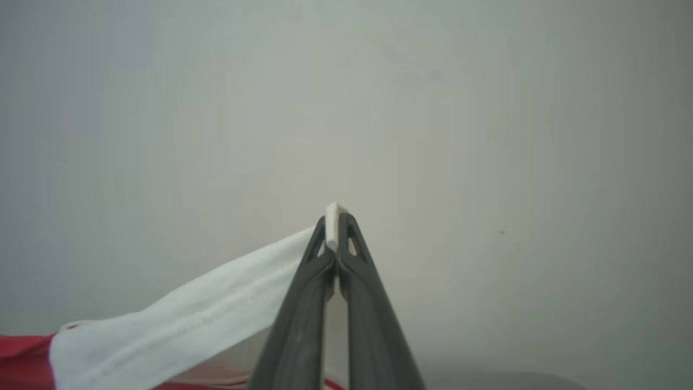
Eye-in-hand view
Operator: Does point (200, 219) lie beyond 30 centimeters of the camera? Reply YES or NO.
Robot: YES
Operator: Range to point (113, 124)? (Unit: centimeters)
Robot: As far as I can tell, point (113, 124) is 54.3 centimeters from the camera.
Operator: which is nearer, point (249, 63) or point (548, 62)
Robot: Of point (548, 62) and point (249, 63), the one nearer the lens is point (548, 62).
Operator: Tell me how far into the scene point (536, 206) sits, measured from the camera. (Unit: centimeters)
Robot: Point (536, 206) lies at roughly 47.3 centimeters from the camera.
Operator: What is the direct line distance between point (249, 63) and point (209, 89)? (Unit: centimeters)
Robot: The distance from point (249, 63) to point (209, 89) is 9.8 centimeters.
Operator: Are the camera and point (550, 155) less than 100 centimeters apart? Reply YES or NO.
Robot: YES
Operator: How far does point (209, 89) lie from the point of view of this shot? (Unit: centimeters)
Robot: Point (209, 89) sits 52.3 centimeters from the camera.
